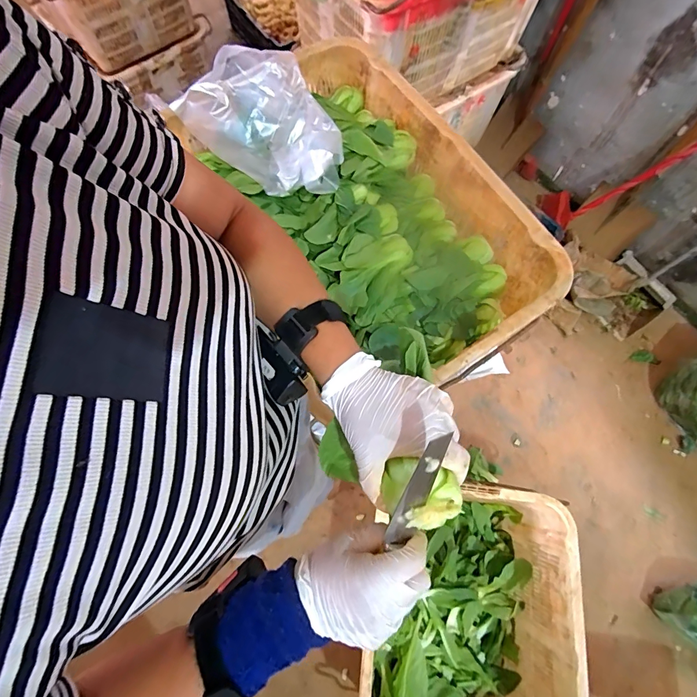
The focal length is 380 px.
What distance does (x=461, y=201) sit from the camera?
29.21 inches

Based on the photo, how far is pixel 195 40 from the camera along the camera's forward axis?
4.768 feet

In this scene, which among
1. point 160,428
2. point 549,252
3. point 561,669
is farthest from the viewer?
point 561,669

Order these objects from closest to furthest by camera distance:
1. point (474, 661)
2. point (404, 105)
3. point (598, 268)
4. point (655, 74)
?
point (404, 105) < point (474, 661) < point (655, 74) < point (598, 268)

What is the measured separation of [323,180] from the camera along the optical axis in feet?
2.234

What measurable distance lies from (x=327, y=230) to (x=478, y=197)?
0.918 ft

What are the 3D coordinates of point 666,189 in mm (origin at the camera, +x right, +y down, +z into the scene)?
(1066, -533, 1289)

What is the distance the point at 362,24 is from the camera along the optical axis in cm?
87.9

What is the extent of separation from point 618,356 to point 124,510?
5.564ft

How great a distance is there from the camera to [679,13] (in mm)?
1029

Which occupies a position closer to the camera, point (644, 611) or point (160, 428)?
point (160, 428)

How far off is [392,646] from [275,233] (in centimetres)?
110.5

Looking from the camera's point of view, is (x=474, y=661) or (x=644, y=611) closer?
(x=474, y=661)

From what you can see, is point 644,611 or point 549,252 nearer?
point 549,252

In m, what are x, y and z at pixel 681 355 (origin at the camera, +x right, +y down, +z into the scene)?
(1.240, 0.027, 1.432)

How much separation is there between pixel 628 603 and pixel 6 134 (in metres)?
1.685

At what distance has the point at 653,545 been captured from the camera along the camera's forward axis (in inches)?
48.70

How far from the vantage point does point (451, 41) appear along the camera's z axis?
1000mm

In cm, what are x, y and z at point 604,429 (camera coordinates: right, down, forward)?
(91.5, 29.0, 137.1)

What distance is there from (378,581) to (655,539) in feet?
4.698

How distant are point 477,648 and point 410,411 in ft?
3.746

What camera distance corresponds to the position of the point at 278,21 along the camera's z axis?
5.625 feet

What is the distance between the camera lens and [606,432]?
1369 millimetres
